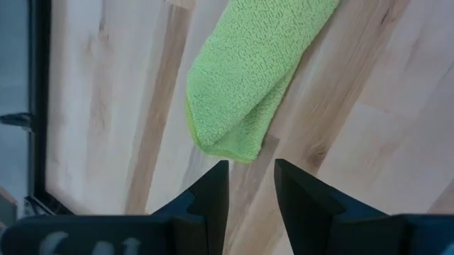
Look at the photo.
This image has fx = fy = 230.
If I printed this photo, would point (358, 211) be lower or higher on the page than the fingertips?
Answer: lower
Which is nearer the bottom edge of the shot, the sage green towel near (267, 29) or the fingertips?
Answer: the fingertips
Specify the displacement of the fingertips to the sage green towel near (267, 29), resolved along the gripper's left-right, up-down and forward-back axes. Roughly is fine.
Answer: right 19 millimetres, up 68 millimetres, forward 95 millimetres
